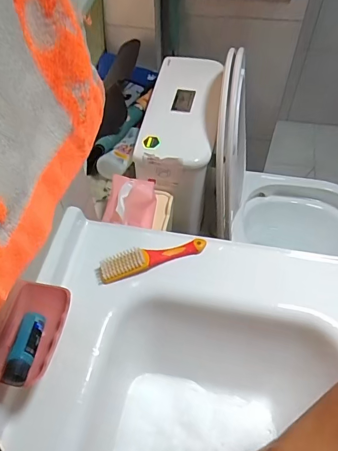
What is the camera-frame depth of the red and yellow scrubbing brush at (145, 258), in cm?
57.7
